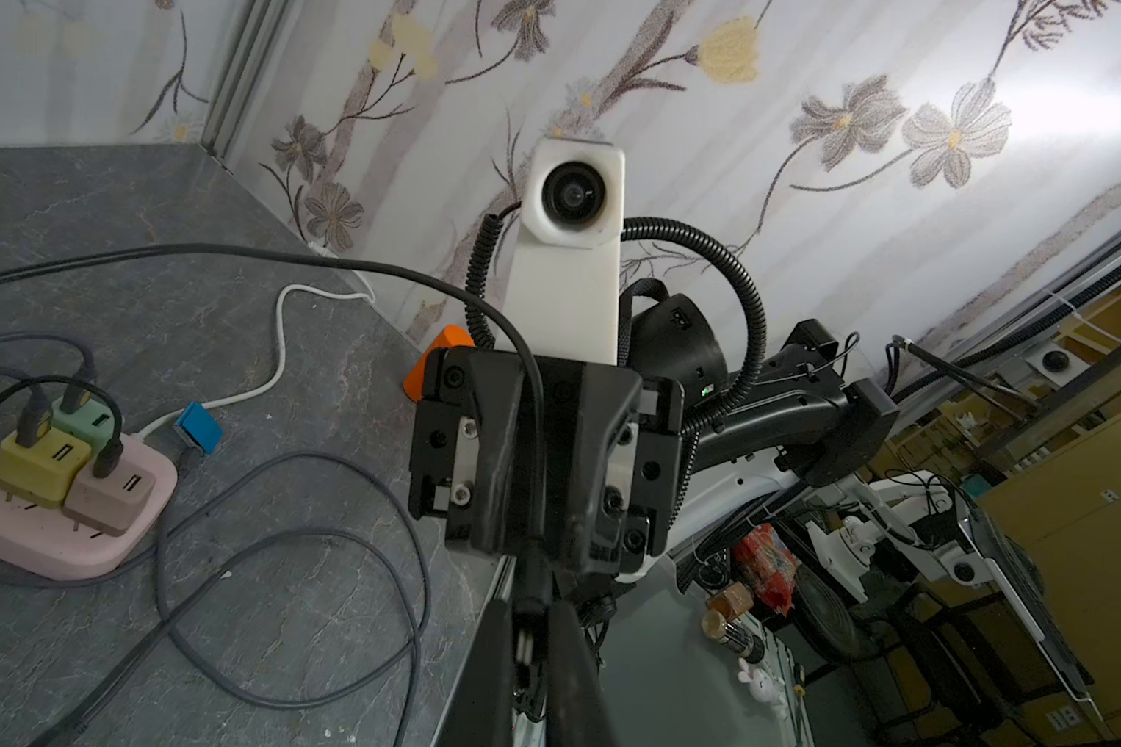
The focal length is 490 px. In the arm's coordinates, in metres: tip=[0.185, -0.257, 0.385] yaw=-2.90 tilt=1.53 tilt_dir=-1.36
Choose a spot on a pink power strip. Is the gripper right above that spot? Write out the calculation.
Pink power strip: pixel (67, 508)
Going straight down, the gripper lands: below the picture
Offset right in the picture ≈ -0.147 m
Offset up in the picture ≈ 0.182 m
Picture right, in the arm's axes = (cos(yaw), sin(yaw)) = (cos(-2.90), sin(-2.90)) = (-0.971, -0.239)
Picture up, in the arm's axes = (-sin(yaw), cos(yaw)) = (0.239, -0.971)
Move = offset right · picture right + offset up · picture up = -0.147 · (-0.971, -0.239) + 0.182 · (0.239, -0.971) = (0.186, -0.142) m
New position = tip + move = (0.185, -0.257) + (0.186, -0.142) = (0.371, -0.399) m
Length of the move = √(0.186² + (-0.142)²) = 0.234 m
Lined up (within 0.02 m)? 0.234 ≥ 0.02, so no
